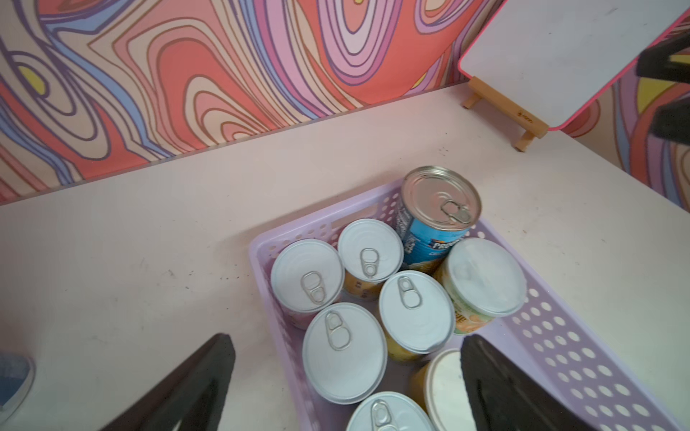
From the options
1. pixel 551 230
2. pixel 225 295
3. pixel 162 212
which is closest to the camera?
pixel 225 295

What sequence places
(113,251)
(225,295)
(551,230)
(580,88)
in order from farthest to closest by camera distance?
(580,88)
(551,230)
(113,251)
(225,295)

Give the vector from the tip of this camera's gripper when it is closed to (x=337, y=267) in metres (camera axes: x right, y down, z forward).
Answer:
(-0.009, 0.005, 0.160)

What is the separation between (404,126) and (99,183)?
1.802 feet

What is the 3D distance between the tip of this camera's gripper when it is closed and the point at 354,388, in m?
0.14

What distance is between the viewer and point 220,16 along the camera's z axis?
35.8cm

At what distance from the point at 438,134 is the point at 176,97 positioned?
1.599 ft

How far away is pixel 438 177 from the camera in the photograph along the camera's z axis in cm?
27.4

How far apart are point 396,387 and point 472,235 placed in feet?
0.60

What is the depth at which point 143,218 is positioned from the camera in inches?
13.74

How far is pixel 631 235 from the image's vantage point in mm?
388

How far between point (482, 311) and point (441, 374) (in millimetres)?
67

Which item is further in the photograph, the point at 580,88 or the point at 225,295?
the point at 580,88

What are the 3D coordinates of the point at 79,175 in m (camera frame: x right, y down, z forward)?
(-0.436, -0.055, 0.394)

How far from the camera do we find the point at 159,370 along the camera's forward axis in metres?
0.25

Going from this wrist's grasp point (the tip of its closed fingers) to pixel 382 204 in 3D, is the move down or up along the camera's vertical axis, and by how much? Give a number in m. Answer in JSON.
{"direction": "up", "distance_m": 0.059}

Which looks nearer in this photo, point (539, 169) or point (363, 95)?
point (539, 169)

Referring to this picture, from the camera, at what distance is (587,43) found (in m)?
0.43

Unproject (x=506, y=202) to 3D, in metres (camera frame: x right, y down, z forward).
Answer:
(0.274, -0.015, 0.411)

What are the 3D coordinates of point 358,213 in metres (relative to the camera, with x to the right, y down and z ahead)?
(0.016, 0.002, 0.292)

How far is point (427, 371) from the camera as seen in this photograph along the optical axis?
20.3 centimetres

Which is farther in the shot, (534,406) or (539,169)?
(539,169)

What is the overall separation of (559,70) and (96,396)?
0.80 m

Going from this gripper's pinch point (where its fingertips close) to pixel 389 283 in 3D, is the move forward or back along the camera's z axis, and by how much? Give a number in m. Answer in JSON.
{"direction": "forward", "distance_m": 0.157}

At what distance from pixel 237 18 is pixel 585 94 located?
605 millimetres

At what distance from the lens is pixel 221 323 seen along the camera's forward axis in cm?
27.5

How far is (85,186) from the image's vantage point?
1.224ft
